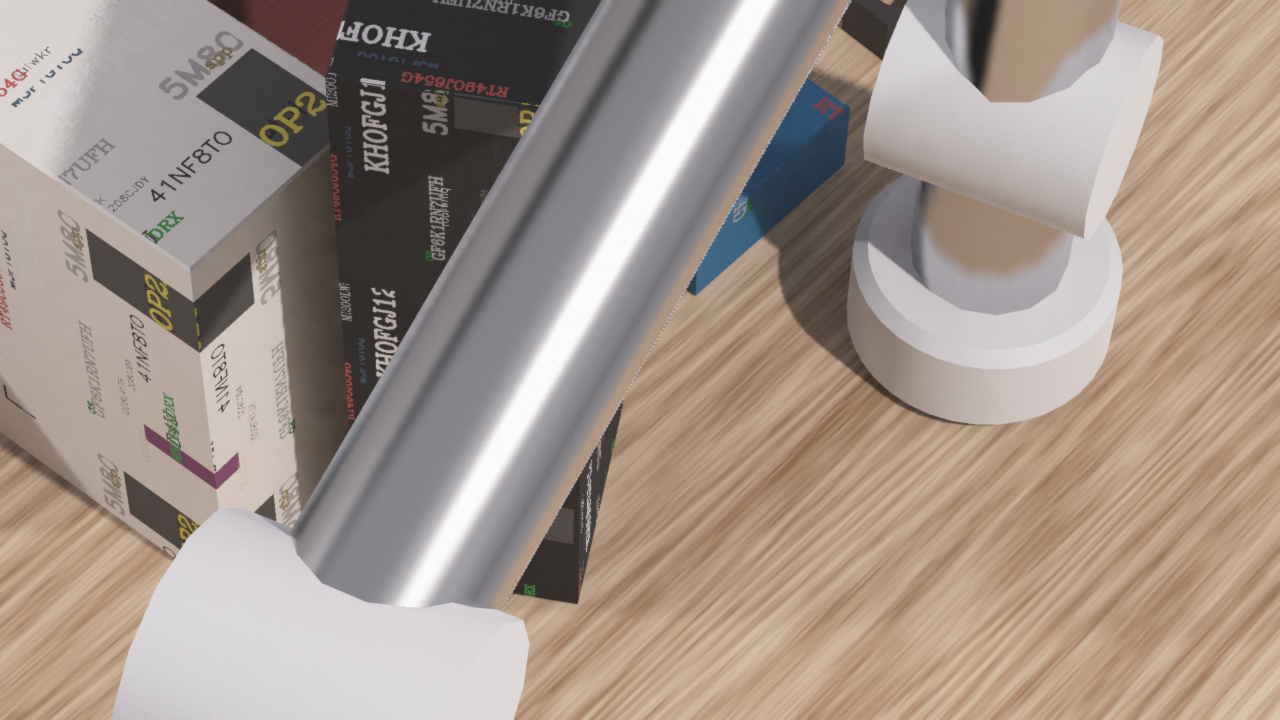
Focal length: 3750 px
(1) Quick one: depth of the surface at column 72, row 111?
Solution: around 37.3 inches
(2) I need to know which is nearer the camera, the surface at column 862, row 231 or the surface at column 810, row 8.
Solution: the surface at column 810, row 8
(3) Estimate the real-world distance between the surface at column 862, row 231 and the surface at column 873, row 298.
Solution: around 1.0 inches
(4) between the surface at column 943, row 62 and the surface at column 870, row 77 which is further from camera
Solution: the surface at column 870, row 77
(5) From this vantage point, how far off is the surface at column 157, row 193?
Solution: around 36.7 inches
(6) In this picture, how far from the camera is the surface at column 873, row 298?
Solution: around 41.9 inches
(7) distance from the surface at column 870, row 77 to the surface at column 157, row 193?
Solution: around 11.7 inches
